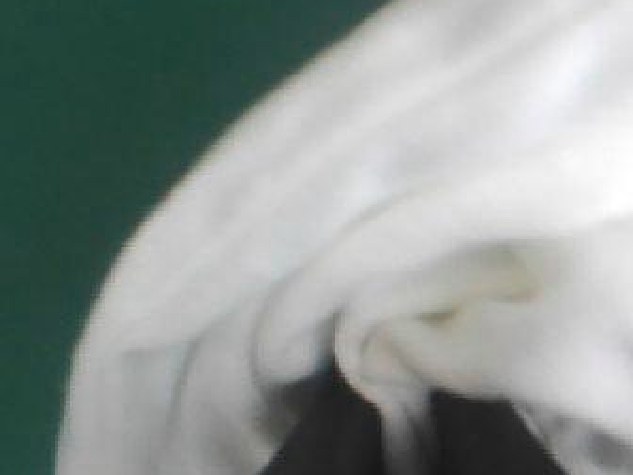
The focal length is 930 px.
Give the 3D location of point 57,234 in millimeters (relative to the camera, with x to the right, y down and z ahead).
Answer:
(-37, -1, 138)

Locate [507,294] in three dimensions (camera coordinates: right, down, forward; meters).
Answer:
(0.021, 0.006, 0.103)

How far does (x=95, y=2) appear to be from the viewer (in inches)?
4.87

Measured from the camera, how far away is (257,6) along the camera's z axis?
11.6cm

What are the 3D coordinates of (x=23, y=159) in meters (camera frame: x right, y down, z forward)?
(-0.041, -0.011, 0.136)

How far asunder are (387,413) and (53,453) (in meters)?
0.068

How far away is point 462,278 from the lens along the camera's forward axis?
105 millimetres

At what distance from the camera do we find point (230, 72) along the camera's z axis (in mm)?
119

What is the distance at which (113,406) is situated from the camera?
0.133 meters

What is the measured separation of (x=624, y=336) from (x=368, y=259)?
2.9 cm

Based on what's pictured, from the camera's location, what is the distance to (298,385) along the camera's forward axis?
0.373 feet

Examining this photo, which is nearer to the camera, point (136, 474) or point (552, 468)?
point (552, 468)

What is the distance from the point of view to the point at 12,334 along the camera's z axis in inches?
5.79

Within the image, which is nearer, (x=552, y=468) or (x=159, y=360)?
(x=552, y=468)

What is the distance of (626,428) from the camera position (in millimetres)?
100

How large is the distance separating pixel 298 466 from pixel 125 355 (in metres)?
0.045

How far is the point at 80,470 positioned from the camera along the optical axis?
14.0 cm

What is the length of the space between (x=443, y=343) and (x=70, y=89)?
0.063 m

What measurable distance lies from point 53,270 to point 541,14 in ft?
0.263
